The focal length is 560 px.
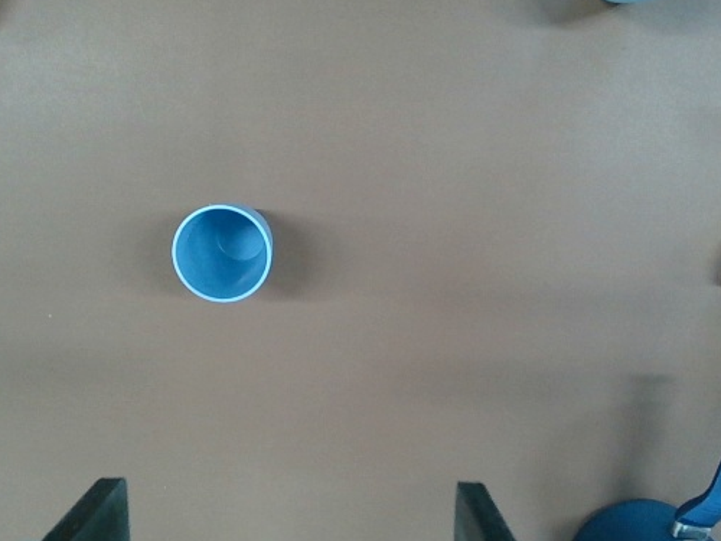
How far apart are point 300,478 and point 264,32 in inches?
17.87

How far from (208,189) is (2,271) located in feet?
0.737

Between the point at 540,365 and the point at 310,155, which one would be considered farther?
the point at 540,365

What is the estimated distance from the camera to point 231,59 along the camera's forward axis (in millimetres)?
508

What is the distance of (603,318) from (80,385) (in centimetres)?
54.9

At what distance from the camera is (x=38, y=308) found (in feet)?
1.789

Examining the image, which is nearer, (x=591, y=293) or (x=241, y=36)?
(x=241, y=36)

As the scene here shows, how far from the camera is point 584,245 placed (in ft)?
1.856

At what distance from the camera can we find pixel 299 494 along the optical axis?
0.606 metres

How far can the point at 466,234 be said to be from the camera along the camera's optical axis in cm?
55.6

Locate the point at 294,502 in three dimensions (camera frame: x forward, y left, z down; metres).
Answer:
(0.608, 0.073, 0.259)

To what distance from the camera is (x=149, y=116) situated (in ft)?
1.686

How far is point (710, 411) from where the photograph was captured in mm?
614

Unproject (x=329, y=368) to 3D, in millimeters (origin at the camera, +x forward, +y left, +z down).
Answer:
(577, 33, 102)

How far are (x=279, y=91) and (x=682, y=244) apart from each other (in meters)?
0.424

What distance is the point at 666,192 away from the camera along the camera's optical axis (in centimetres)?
55.9

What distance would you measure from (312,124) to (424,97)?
4.22 inches

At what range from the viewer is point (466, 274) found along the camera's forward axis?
564 millimetres

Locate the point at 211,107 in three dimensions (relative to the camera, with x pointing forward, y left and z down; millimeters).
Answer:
(516, 139, -151)

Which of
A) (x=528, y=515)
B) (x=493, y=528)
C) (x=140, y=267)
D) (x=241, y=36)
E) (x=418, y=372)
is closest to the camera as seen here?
(x=493, y=528)

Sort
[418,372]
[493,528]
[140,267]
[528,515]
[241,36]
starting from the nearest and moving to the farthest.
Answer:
[493,528] < [241,36] < [140,267] < [418,372] < [528,515]

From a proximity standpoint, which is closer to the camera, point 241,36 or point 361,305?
point 241,36

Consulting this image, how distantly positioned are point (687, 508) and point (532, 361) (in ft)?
0.670
